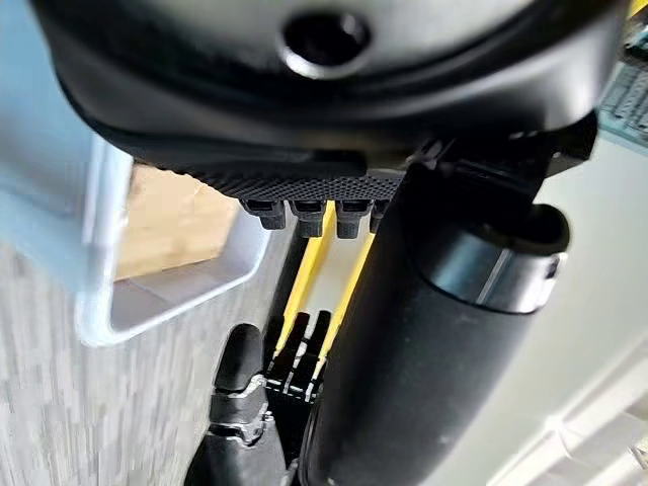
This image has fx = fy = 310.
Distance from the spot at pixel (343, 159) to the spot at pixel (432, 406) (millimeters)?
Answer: About 65mm
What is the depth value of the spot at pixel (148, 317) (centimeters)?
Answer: About 46cm
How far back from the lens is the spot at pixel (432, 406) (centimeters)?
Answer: About 8cm
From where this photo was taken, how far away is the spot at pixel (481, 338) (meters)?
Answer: About 0.07m
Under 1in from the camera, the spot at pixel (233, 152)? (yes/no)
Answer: No
